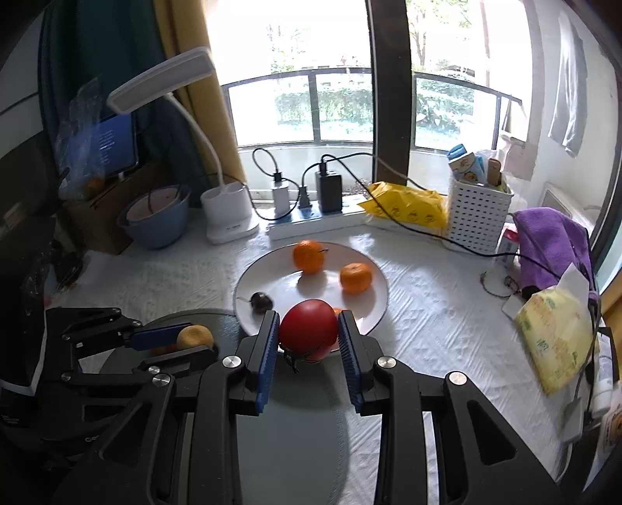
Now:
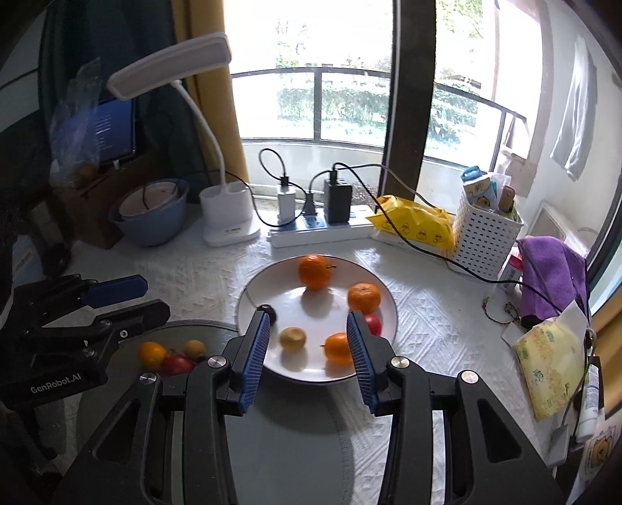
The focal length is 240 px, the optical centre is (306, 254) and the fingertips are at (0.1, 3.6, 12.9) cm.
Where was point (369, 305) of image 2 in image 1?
[360, 283]
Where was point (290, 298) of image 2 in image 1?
[286, 283]
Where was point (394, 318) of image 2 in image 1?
[387, 295]
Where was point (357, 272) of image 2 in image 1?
[350, 255]
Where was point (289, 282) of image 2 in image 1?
[285, 268]
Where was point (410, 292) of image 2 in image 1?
[404, 271]
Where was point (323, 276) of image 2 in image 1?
[316, 259]
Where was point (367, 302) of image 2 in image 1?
[357, 279]
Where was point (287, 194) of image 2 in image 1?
[280, 188]
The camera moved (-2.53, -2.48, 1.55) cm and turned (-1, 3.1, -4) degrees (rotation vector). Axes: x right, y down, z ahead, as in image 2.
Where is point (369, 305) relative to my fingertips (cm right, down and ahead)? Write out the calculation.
Match in image 1: (360, 283)
Lens distortion: too large to triangulate
Depth by eye ≈ 25.7 cm
Right of the camera ≈ 7.0 cm
Down from the camera ≈ 5.8 cm
Offset = (right, down, depth) − fingertips = (7.0, 5.8, 25.7) − (0.1, 3.6, 12.9) = (6.9, 2.2, 12.8) cm
Between the fingers? no
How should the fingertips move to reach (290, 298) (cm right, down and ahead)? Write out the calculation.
Match in image 1: (286, 283)
Lens distortion: small
With the camera's turn undone = (286, 283) rotated by (1, -3.1, 4) degrees = (271, 277)
Parallax in y = 277 − 298 = -21 px
Pixels from centre = 277 − 254 = 23 px
Depth = (focal length × move down − pixels from centre × move ahead) / parallax = (240 × (-2.48) − 23 × 1.55) / (-21) = (-595.2 − 35.65) / (-21) = -630.85 / (-21) = 30.0 cm
Right of the camera = (x − centre x) × depth / focal length = (290 − 306) × 30.0 / 240 = -2.0 cm
Down from the camera = (y − centre y) × depth / focal length = (298 − 254) × 30.0 / 240 = 5.5 cm
Offset = (right, down, depth) − fingertips = (-2.0, 5.5, 30.0) − (0.1, 3.6, 12.9) = (-2.1, 1.9, 17.1) cm
Between the fingers? no
